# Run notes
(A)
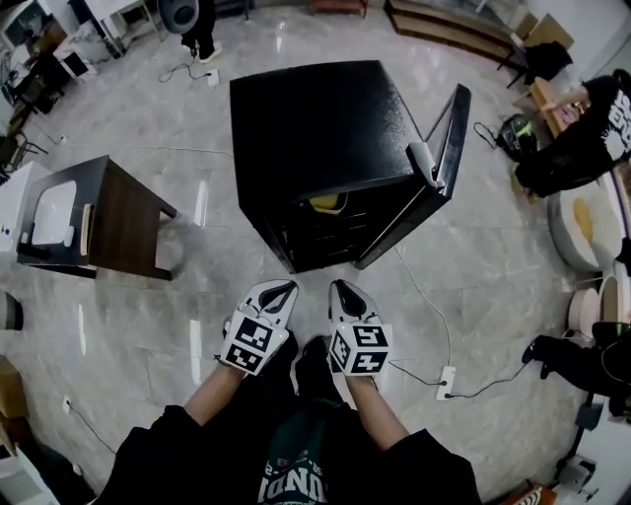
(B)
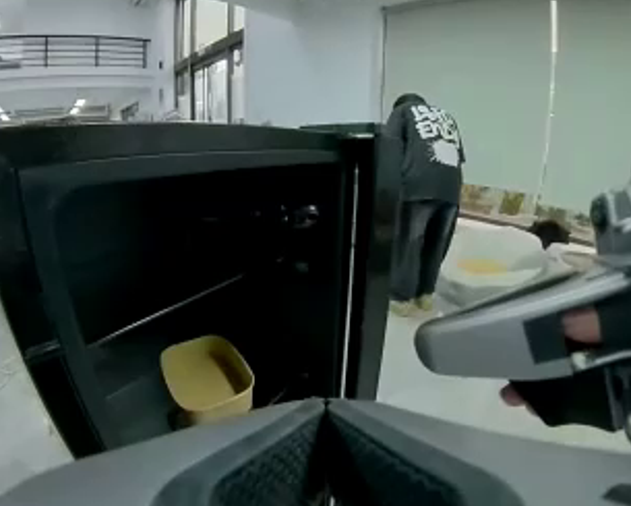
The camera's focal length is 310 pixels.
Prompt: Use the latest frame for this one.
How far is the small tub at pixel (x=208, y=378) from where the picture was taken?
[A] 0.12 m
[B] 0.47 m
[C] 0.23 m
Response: B

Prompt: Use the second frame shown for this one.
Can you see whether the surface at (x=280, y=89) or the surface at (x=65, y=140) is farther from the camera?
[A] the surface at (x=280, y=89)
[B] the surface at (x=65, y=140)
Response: A

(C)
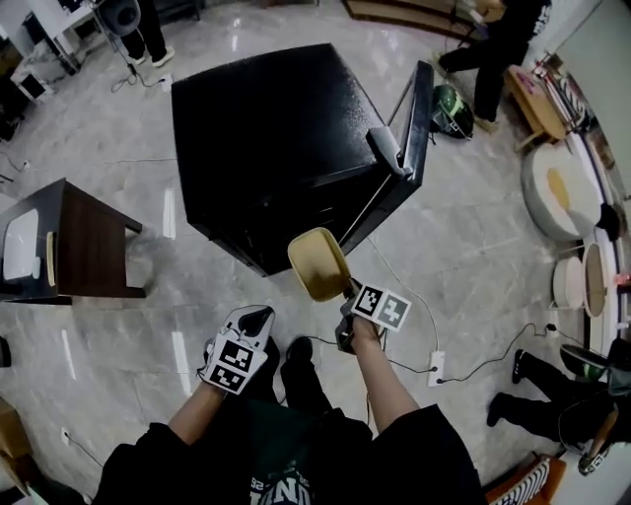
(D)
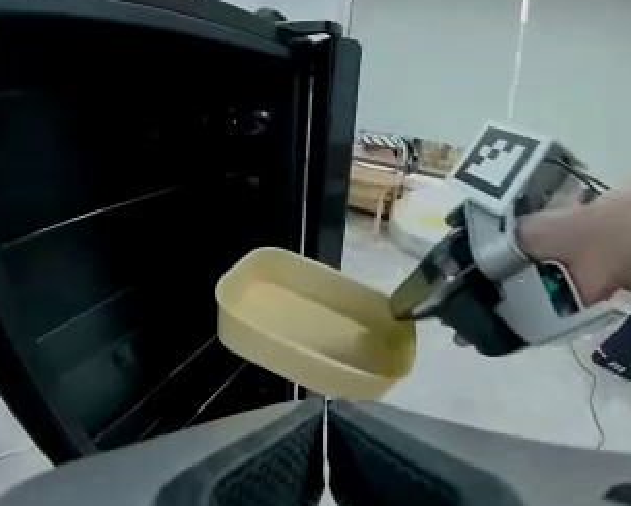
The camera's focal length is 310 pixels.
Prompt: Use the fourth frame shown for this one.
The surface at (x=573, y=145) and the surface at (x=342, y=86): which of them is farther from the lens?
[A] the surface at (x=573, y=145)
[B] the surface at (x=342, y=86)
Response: A

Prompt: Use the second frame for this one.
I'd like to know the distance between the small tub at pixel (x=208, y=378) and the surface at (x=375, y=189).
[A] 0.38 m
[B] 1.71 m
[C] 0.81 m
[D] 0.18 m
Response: A

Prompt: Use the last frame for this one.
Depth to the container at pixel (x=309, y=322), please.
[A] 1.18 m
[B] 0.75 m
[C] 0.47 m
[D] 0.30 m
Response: D

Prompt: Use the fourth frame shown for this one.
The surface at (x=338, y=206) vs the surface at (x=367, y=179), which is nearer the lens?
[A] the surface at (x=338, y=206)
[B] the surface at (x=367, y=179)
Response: A

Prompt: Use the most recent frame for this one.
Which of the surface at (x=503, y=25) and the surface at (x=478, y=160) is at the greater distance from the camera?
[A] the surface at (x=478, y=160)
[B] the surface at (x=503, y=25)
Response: B

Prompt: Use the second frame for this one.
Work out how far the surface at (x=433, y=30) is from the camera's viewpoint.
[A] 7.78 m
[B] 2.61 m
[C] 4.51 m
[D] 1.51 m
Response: B

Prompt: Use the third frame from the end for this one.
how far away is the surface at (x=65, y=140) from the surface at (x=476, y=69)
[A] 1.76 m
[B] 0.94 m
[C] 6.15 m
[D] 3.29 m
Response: D

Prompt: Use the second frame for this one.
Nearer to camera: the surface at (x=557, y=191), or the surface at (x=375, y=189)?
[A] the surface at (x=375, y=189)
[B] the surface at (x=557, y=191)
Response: A

